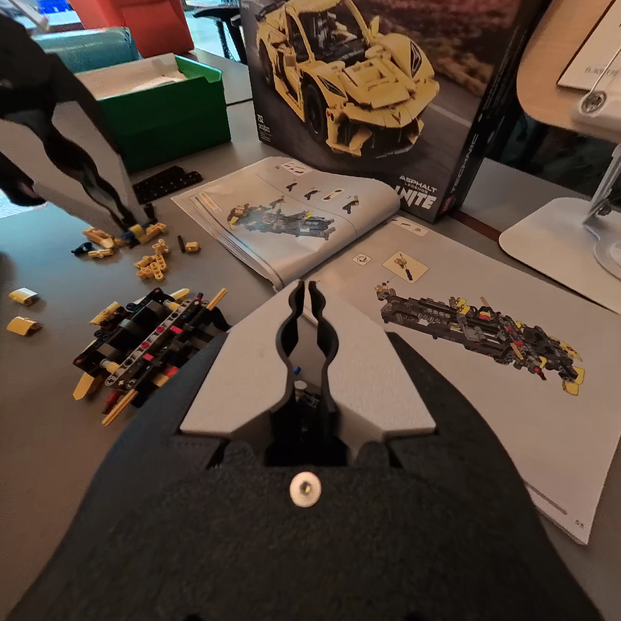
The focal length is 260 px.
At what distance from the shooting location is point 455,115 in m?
0.246

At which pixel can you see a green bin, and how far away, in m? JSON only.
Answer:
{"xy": [161, 111], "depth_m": 0.414}

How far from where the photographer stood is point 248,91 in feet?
2.320

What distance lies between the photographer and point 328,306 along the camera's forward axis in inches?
4.35

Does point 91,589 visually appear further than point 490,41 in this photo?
No

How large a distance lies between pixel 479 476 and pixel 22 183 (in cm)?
31.1

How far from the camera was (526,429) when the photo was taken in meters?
0.178

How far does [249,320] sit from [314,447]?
0.115 m

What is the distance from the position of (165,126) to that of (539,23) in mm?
483

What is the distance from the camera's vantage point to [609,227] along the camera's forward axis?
0.962 feet

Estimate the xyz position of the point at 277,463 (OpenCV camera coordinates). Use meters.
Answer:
(-0.022, 0.100, 0.171)

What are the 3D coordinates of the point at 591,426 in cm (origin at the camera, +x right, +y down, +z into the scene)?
(19.1, 7.9, 17.8)

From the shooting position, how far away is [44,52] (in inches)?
7.28

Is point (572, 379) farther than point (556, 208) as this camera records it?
No

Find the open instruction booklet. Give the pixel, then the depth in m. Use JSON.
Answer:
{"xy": [487, 336], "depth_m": 0.223}

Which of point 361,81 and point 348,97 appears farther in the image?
point 348,97

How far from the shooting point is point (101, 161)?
20.4 centimetres

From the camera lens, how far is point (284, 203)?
14.13 inches

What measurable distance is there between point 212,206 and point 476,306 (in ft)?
1.147
